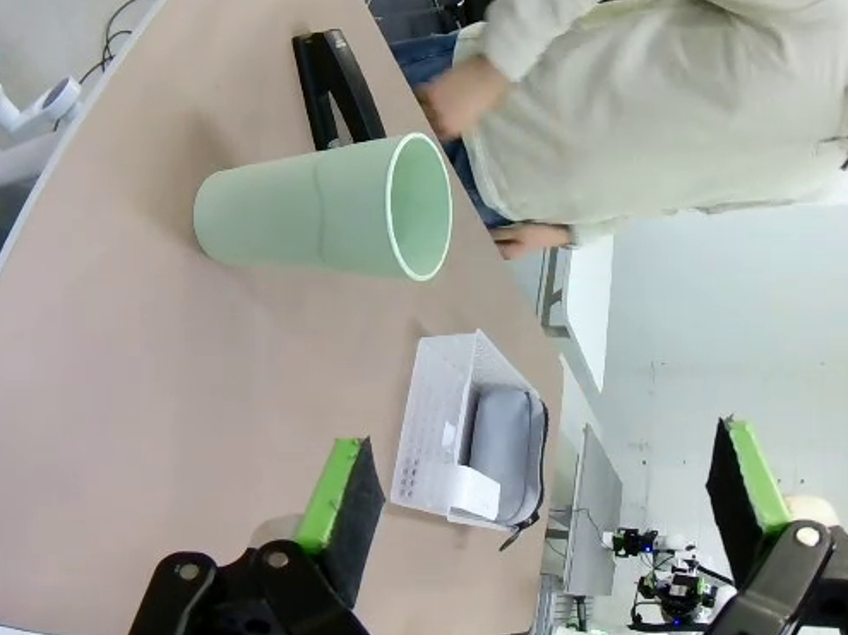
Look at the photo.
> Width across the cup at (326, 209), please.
7.2 cm
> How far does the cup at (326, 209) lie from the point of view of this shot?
33.5 cm
